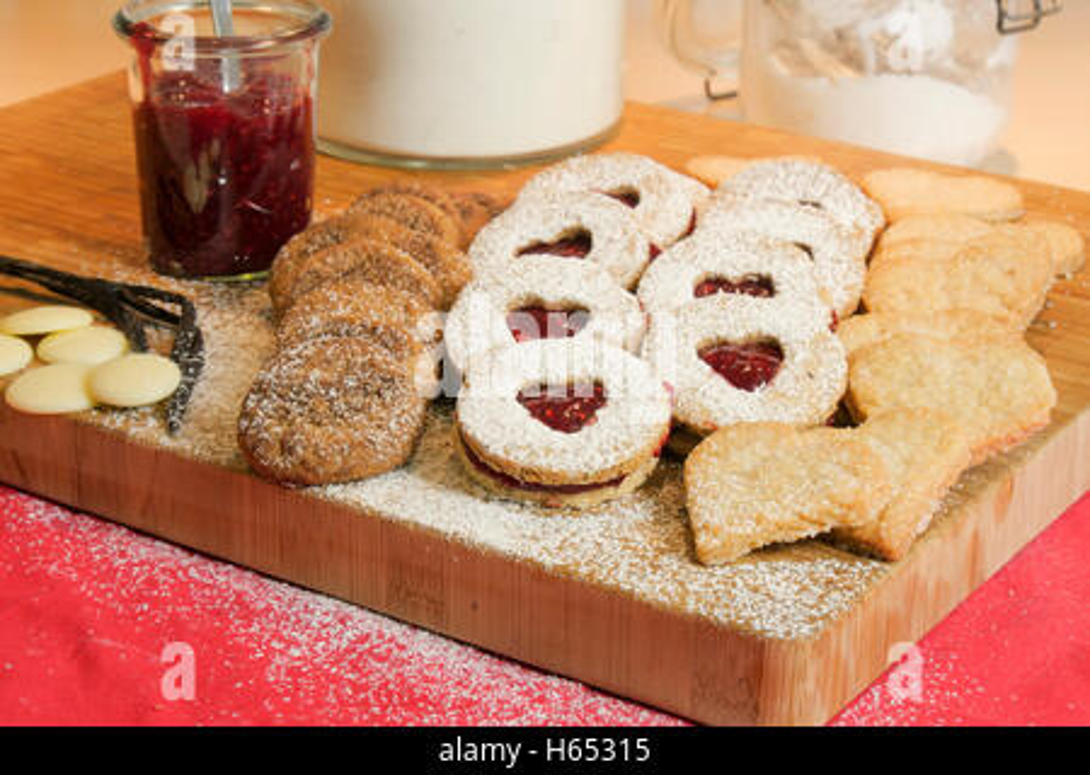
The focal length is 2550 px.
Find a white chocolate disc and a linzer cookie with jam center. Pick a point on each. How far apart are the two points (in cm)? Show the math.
White chocolate disc: pixel (83, 345), depth ≈ 72.4 cm
Linzer cookie with jam center: pixel (563, 422), depth ≈ 66.6 cm
Difference in the image plane ≈ 13.7 cm
Depth difference = 72.4 − 66.6 = 5.8 cm
Total distance = √(difference in the image plane² + depth difference²) = √(13.7² + 5.8²) = 14.9 cm
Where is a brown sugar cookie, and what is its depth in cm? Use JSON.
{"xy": [955, 386], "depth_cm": 68.5}
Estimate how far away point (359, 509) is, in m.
0.647
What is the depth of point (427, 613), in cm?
64.4
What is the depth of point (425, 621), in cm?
64.5
